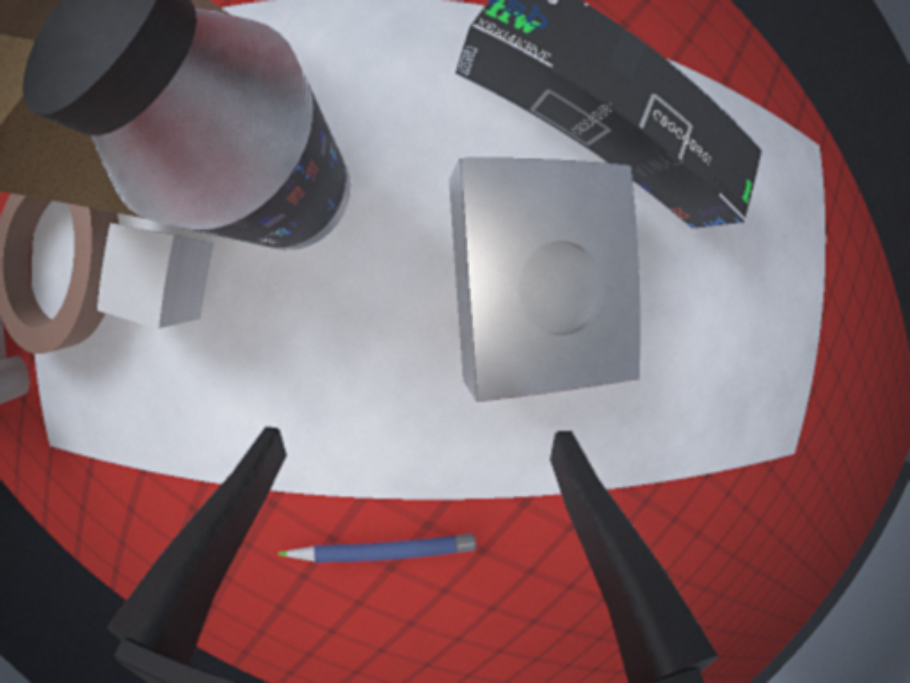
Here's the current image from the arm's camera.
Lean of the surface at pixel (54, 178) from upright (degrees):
0
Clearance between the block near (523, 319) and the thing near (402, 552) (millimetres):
86
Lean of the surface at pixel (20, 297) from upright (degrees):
0
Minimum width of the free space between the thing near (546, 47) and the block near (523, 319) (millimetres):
13
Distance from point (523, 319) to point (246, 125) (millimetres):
113
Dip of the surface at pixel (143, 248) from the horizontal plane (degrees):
0
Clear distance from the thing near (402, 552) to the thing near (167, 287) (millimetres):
130
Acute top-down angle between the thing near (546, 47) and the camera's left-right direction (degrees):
27
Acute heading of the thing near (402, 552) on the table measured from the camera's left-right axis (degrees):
4
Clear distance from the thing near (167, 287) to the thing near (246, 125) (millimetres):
17
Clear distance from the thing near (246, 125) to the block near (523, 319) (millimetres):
44
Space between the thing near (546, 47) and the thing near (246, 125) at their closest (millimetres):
68
